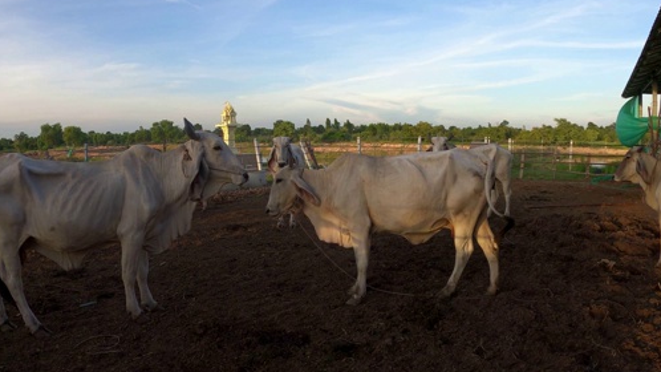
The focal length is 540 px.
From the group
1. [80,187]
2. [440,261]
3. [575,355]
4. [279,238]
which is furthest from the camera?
[279,238]

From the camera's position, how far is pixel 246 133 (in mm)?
41175

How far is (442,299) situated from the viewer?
5471 millimetres

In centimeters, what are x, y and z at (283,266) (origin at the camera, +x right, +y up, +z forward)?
(-62, -106, 715)

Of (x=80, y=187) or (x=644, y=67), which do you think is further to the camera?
(x=644, y=67)

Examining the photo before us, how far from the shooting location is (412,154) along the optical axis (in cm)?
611

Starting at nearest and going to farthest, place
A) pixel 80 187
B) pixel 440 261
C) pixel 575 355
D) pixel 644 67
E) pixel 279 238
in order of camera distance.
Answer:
pixel 575 355
pixel 80 187
pixel 440 261
pixel 279 238
pixel 644 67

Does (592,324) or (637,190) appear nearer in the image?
(592,324)

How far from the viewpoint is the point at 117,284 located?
6571 millimetres

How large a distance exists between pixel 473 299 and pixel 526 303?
0.51m

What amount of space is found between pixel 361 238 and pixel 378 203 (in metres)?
0.41

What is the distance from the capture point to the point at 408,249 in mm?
7782

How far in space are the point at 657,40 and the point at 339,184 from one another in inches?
326

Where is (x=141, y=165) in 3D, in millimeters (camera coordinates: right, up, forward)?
(-1898, 207, 5490)

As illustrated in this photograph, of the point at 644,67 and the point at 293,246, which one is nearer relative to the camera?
the point at 293,246

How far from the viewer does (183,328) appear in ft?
16.3

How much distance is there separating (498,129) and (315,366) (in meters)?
42.4

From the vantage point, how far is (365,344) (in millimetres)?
4493

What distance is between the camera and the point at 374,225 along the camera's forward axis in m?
5.77

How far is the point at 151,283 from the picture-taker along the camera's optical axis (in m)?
6.61

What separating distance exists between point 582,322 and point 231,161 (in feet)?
12.2

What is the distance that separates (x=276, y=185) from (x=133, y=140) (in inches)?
1029

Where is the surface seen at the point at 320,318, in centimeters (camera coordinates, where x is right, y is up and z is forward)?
(-9, -125, 513)
